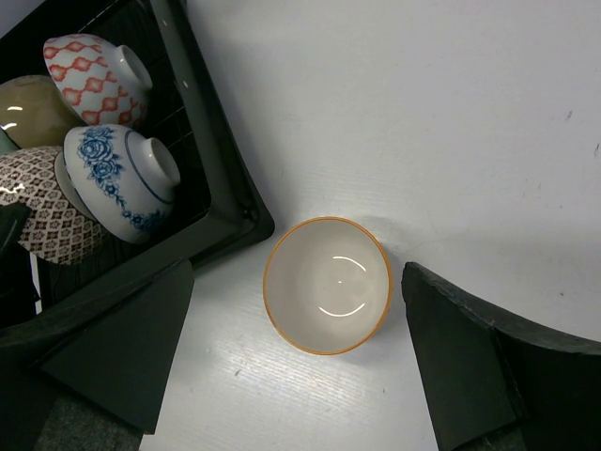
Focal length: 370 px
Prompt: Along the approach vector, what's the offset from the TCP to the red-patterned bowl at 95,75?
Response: Approx. 9.7in.

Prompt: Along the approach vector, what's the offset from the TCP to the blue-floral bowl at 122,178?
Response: Approx. 5.4in.

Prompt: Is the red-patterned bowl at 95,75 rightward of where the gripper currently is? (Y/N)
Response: N.

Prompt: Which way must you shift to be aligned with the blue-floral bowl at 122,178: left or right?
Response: Left.

